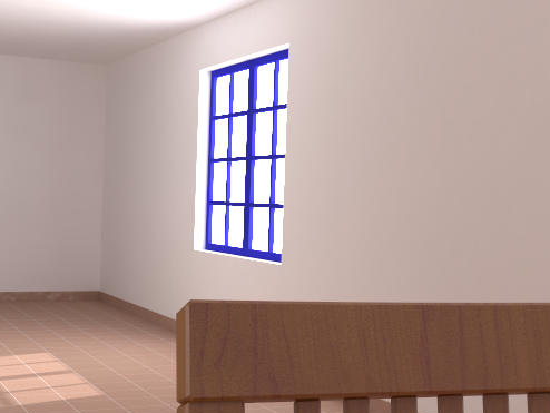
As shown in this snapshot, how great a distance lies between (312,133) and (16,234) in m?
5.25

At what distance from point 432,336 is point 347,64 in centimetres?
512

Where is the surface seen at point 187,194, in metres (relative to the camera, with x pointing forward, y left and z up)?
(8.16, 0.71, 0.10)

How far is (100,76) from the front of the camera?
1069cm

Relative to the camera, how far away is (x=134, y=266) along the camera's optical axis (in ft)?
31.3

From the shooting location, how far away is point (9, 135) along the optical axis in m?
10.3

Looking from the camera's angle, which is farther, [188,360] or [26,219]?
[26,219]

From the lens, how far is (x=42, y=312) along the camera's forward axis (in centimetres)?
948

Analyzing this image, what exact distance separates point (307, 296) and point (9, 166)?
17.3ft

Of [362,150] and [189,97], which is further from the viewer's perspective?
[189,97]

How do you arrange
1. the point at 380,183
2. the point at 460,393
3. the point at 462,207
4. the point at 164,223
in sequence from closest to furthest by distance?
the point at 460,393 < the point at 462,207 < the point at 380,183 < the point at 164,223

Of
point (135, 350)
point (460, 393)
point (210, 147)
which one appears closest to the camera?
point (460, 393)

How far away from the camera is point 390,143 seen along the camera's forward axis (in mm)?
5161

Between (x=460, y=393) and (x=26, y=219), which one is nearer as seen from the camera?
(x=460, y=393)

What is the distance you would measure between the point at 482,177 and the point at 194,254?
3.94m

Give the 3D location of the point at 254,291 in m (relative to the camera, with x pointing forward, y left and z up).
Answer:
(6.80, 0.14, -0.58)

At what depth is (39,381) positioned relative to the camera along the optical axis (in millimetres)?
5996

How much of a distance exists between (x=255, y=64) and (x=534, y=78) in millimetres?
3356

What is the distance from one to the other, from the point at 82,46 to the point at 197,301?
361 inches

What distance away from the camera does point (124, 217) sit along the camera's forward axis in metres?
9.91

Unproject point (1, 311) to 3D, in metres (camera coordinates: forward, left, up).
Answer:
(9.48, 2.54, -0.98)

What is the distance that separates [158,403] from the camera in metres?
5.42

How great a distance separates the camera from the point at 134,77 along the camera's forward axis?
9.72m
